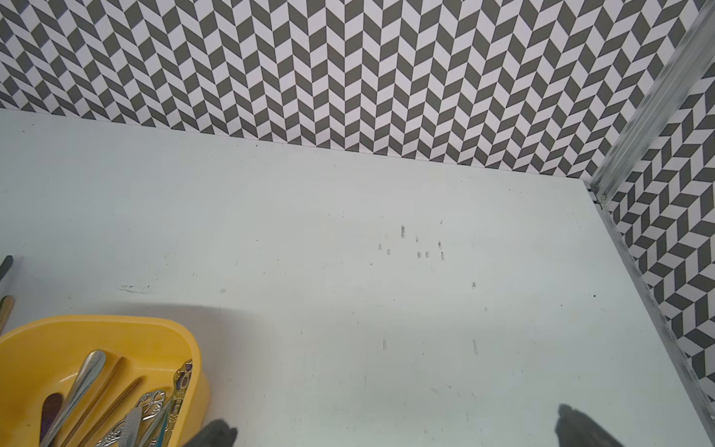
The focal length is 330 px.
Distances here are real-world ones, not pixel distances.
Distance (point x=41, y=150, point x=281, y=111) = 13.7 inches
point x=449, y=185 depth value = 21.2 inches
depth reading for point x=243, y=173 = 20.4 inches
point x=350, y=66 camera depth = 19.4 inches
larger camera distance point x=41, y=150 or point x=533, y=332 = Point x=41, y=150
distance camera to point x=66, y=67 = 21.2 inches
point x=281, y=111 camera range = 21.7 inches
